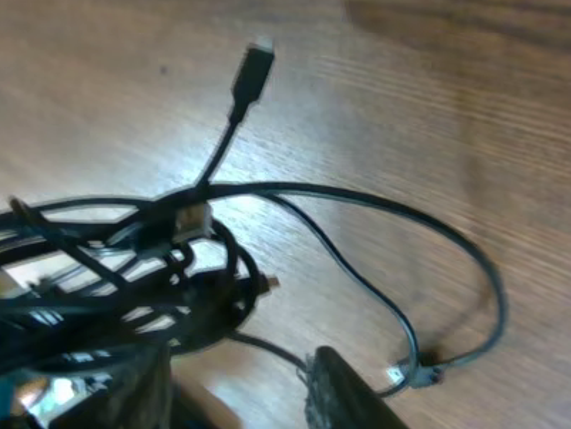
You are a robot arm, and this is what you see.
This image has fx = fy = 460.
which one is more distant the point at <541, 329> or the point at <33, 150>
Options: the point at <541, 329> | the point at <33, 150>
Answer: the point at <33, 150>
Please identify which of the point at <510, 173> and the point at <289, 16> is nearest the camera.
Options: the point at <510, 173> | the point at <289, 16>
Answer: the point at <510, 173>
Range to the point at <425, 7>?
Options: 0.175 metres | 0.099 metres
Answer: 0.175 metres
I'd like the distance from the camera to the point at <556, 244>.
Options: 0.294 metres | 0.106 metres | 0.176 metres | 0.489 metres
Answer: 0.176 metres
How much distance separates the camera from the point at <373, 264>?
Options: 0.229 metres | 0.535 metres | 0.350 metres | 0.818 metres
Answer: 0.229 metres
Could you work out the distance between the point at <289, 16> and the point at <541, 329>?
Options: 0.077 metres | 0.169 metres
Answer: 0.169 metres
